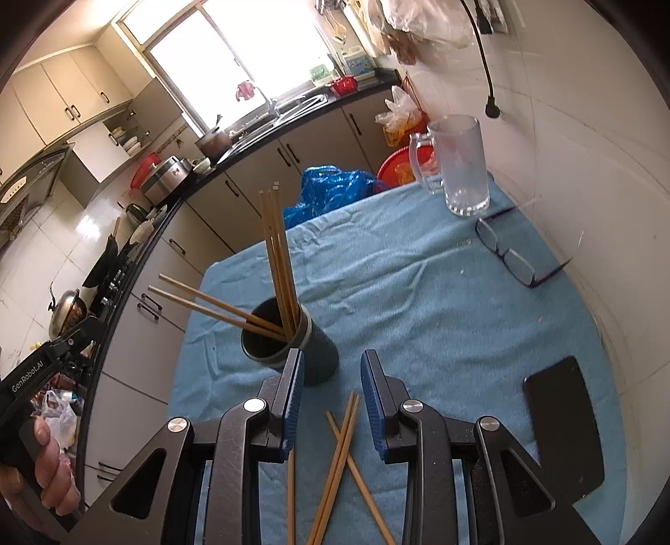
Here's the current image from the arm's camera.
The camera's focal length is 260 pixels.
The point at 256,93 appears at a camera distance of 1.256 meters.
Along the camera's viewing axis, the point at 168,204 is 1.325 meters out.
In the real scene, the point at 148,232 and the point at 256,93 are separated by 1.096 meters, point to point.
From where the picture was taken, the point at 160,413 is about 0.839 meters away.
The distance from the camera to the point at 354,358 is 0.317 meters.
Measured from the camera, the closer of the point at 363,290 and the point at 148,232 is the point at 363,290.
The range from the camera to the point at 239,76 is 1.268 meters.
